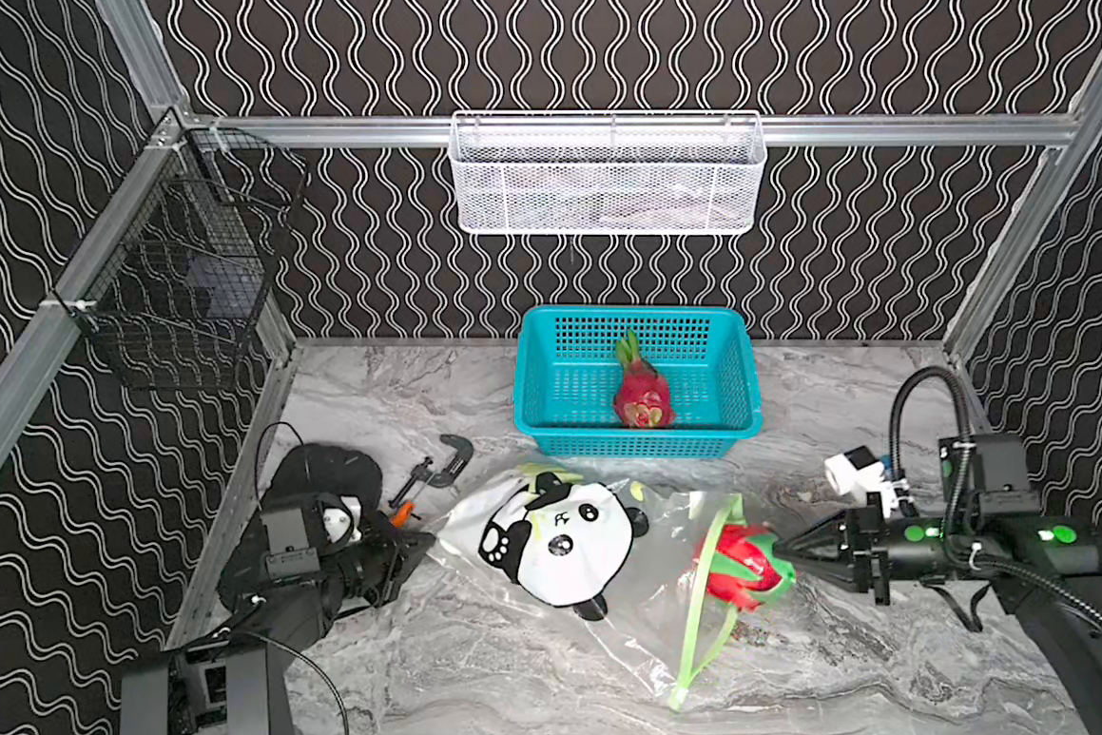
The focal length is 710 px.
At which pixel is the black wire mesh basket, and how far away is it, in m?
(181, 275), 0.967 m
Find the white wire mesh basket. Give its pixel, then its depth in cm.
(655, 171), 103.6 cm
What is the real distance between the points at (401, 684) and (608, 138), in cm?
74.7
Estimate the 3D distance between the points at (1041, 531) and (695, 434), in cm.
60.6
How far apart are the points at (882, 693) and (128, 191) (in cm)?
108.7
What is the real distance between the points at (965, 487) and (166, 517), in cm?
94.3
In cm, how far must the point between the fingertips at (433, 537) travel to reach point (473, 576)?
7.3
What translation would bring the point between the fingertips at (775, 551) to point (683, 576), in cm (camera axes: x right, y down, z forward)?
-8.2, 3.7, 5.7
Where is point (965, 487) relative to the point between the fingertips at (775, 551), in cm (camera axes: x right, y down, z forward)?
14.2, -7.1, -8.0
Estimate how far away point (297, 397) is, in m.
1.16
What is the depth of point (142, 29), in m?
0.84
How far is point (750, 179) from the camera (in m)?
0.89
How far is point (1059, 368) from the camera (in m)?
1.00
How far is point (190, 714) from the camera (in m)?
0.48
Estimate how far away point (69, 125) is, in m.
0.77
